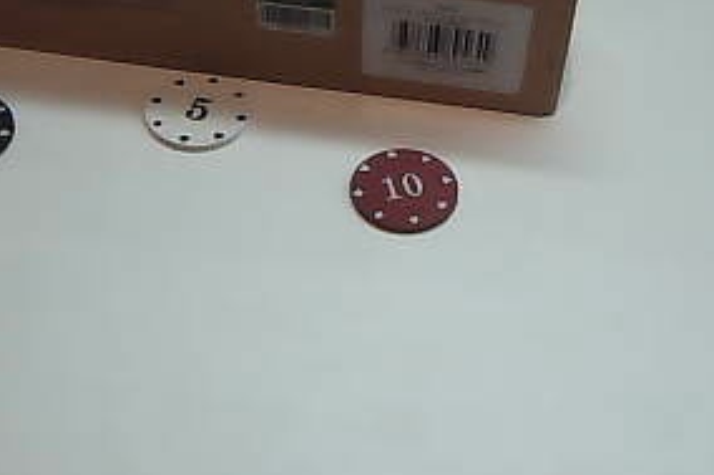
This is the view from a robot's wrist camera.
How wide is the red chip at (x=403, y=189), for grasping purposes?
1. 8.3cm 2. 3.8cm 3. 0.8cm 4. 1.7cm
2
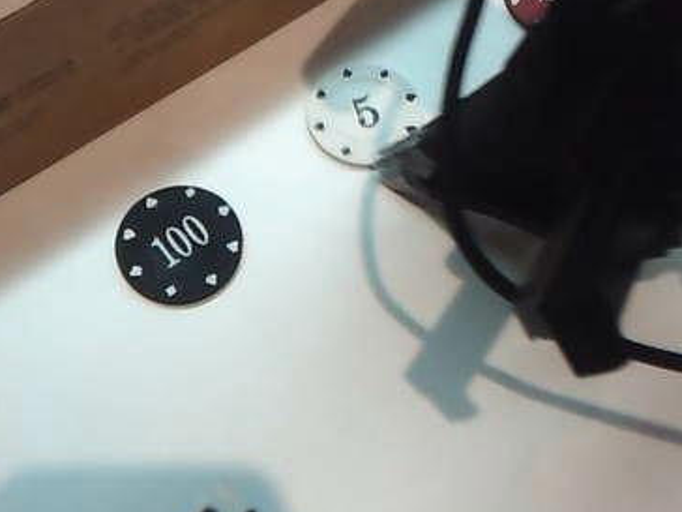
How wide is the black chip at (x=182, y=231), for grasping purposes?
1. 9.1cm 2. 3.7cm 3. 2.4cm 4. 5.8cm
2
